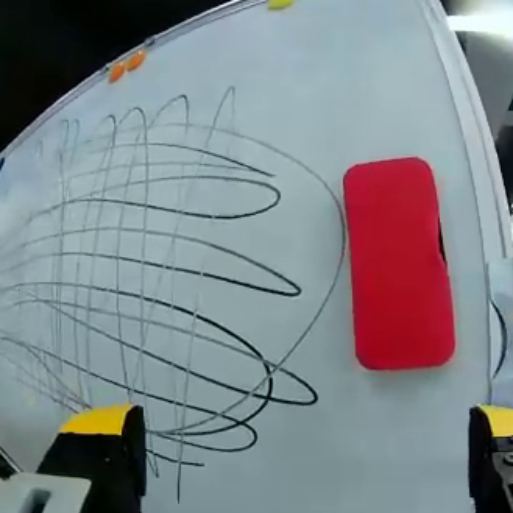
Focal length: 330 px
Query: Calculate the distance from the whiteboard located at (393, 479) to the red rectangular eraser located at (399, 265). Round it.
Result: Roughly 5 in in a straight line.
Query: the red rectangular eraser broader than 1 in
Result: yes
